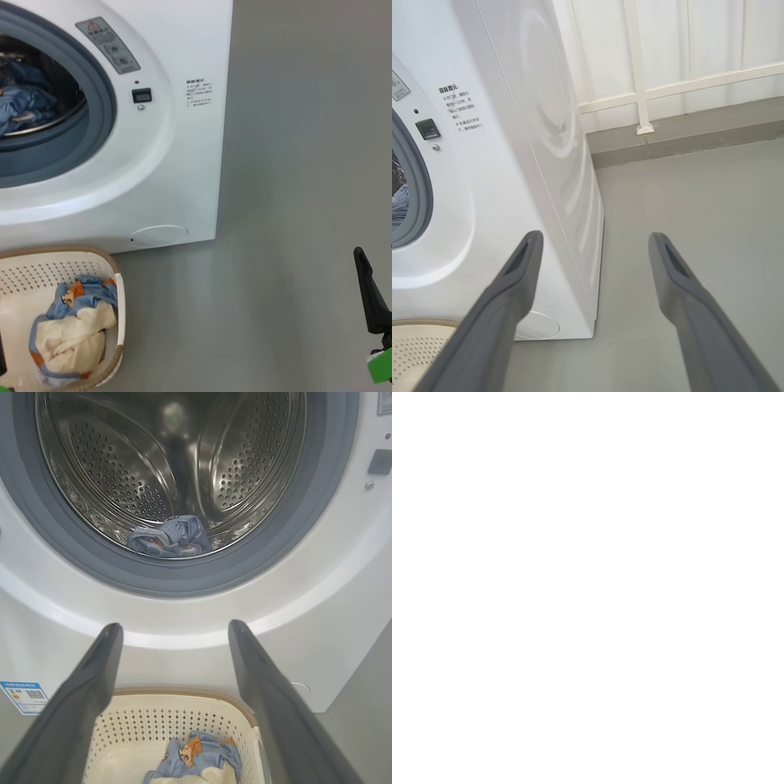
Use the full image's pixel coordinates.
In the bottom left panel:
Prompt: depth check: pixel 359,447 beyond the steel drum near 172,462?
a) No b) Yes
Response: a) No

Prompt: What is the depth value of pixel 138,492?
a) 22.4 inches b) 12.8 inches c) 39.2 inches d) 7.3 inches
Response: a) 22.4 inches

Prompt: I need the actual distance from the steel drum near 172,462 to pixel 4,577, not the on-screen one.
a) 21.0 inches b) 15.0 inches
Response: b) 15.0 inches

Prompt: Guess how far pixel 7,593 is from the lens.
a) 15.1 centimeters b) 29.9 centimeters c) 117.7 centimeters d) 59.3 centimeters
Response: b) 29.9 centimeters

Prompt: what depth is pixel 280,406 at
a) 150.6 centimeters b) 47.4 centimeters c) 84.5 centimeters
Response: b) 47.4 centimeters

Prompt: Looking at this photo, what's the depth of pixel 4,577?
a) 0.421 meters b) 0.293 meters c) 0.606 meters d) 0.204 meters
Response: b) 0.293 meters

